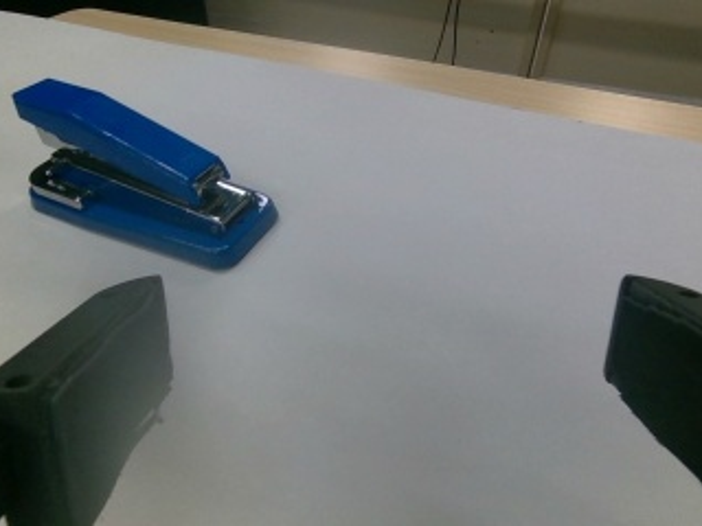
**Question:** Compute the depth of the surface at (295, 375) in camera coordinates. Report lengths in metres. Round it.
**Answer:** 0.18 m

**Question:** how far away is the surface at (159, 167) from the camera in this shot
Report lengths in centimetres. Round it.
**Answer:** 21 cm

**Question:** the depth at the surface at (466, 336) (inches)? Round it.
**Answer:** 7 in

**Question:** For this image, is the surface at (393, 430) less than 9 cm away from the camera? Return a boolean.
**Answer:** false

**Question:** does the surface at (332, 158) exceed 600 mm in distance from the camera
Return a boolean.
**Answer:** false

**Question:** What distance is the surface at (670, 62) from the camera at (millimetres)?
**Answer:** 1184 mm

